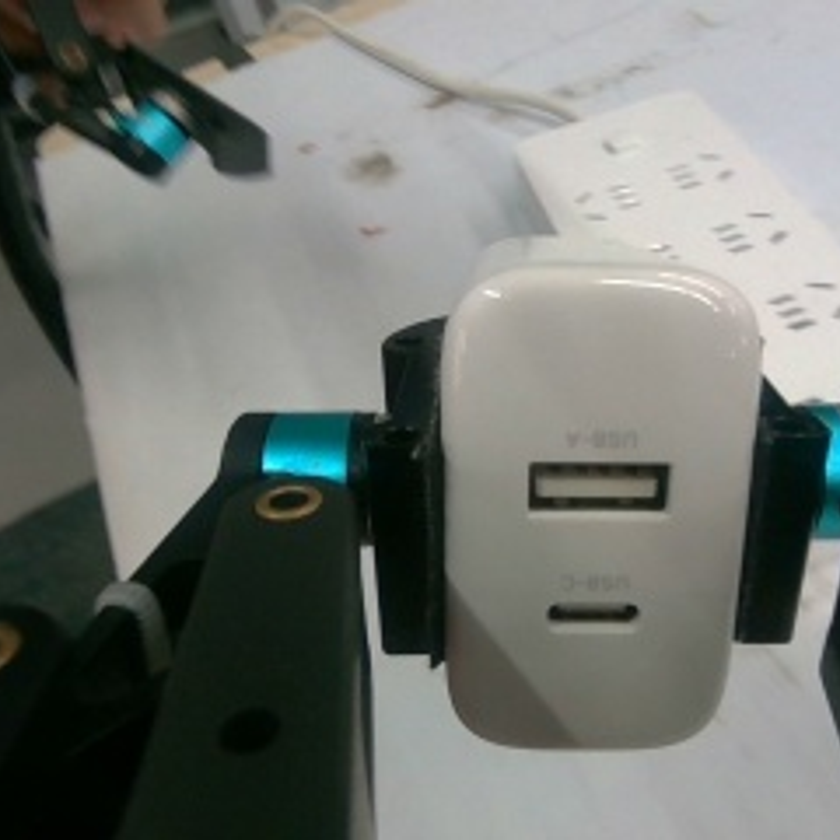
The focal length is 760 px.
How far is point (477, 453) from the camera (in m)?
0.087
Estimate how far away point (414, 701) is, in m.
0.216
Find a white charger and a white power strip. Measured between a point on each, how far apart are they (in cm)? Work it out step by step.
White charger: pixel (603, 341), depth ≈ 8.3 cm
White power strip: pixel (649, 183), depth ≈ 30.0 cm
Offset in the image plane ≈ 9.7 cm
Depth offset = 30.0 - 8.3 = 21.7 cm
Straight-line distance = √(offset in the image plane² + depth offset²) = √(9.7² + 21.7²) = 23.8 cm
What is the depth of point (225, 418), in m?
0.303
